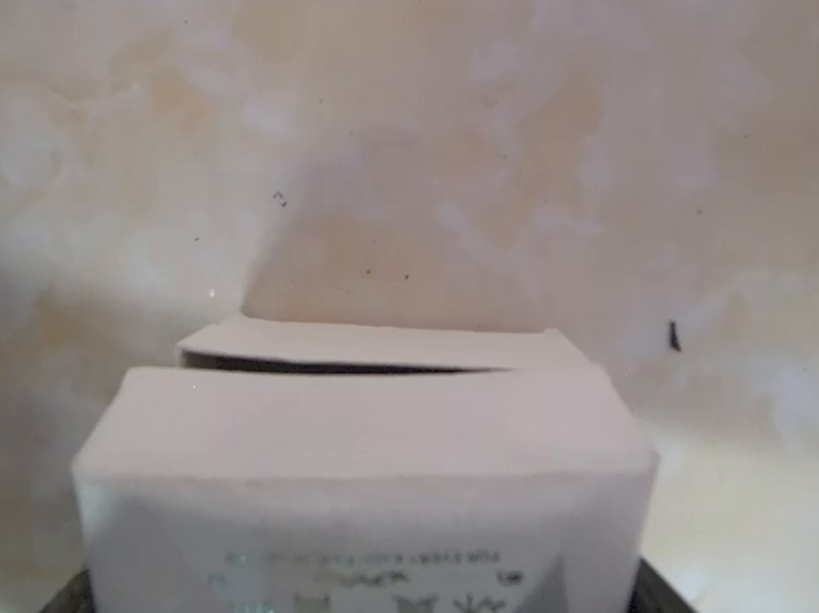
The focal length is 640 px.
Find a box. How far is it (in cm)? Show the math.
Position in the image: (342, 481)
Edges: (85, 535), (637, 560)
Apparent span = sqrt((637 - 85)^2 + (560 - 535)^2) = 553 px
Actual span ≈ 6.9 cm
Distance from the camera = focal length * actual span / apparent span = 640 * 6.9 / 553 = 8.0 cm
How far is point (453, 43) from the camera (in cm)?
13.8
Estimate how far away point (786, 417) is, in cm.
13.5
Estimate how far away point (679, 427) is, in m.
0.14
